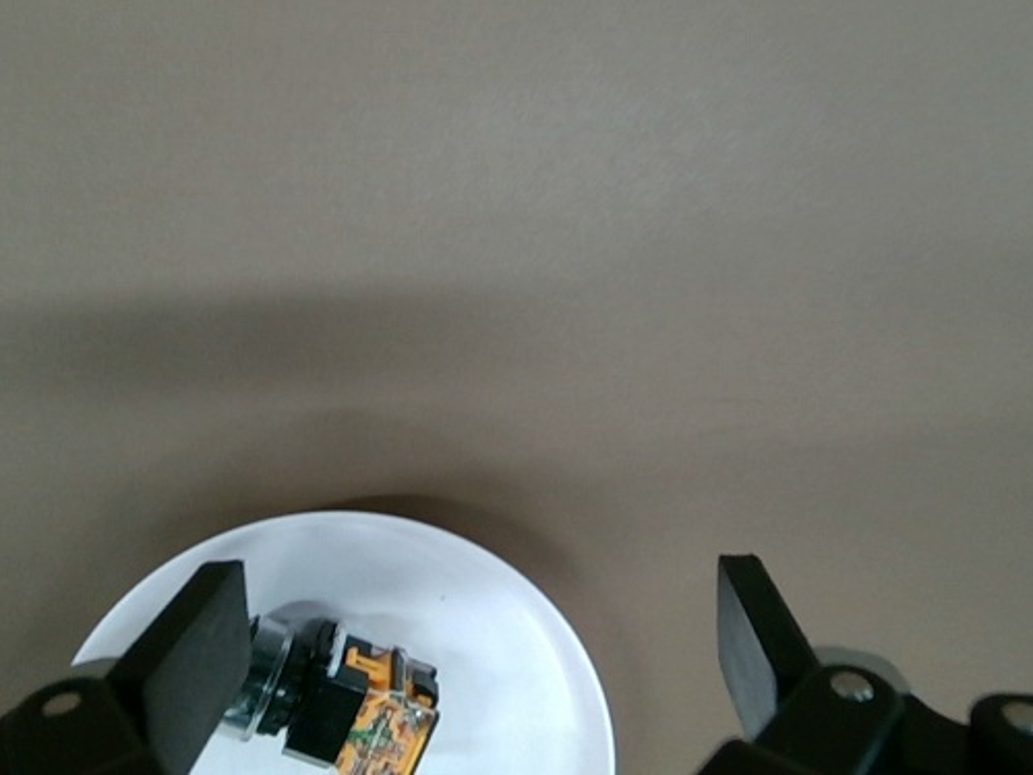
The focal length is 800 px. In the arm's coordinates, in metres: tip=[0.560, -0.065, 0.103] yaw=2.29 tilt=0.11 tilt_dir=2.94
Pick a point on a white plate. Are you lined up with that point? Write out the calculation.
White plate: at (522, 707)
Going straight down, the gripper lands at: (470, 441)
Gap right in the picture ≈ 0.017 m
Gap up in the picture ≈ -0.095 m
Picture right, in the arm's axes = (cos(yaw), sin(yaw)) = (cos(2.29), sin(2.29)) = (-0.659, 0.752)
Picture up, in the arm's axes = (-sin(yaw), cos(yaw)) = (-0.752, -0.659)
Move = gap right · picture right + gap up · picture up = 0.017 · (-0.659, 0.752) + (-0.095) · (-0.752, -0.659) = (0.060, 0.075) m
Goal = tip + move = (0.560, -0.065) + (0.060, 0.075) = (0.620, 0.010) m
Distance to move = √(0.060² + 0.075²) = 0.096 m
Lined up (within 0.02 m)? 0.096 ≥ 0.02, so no
